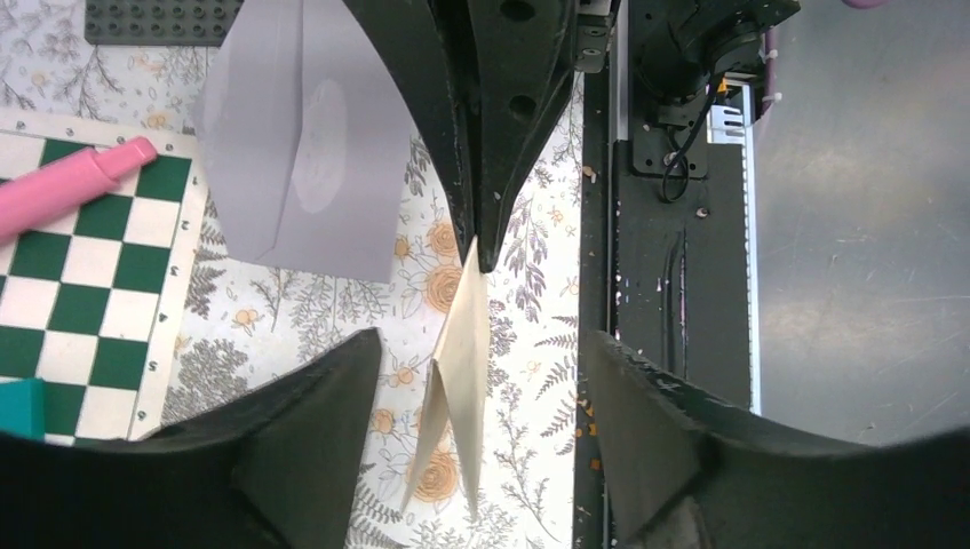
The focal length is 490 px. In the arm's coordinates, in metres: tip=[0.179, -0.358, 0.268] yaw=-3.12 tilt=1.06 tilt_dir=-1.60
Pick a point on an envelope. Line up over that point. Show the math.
Envelope: at (304, 125)
Going straight down, the gripper lands at: (453, 360)
Offset right in the picture ≈ -0.119 m
Offset up in the picture ≈ 0.177 m
Picture right, in the arm's axes = (cos(yaw), sin(yaw)) = (cos(-3.12), sin(-3.12)) = (-1.000, -0.022)
Picture up, in the arm's axes = (-sin(yaw), cos(yaw)) = (0.022, -1.000)
Move = offset right × picture right + offset up × picture up = -0.119 × (-1.000, -0.022) + 0.177 × (0.022, -1.000) = (0.123, -0.174) m
Goal = tip + move = (0.179, -0.358) + (0.123, -0.174) = (0.302, -0.532) m
Length of the move = √(0.123² + (-0.174)²) = 0.213 m
Lined up before moving (within 0.02 m)? 0.213 ≥ 0.02, so no
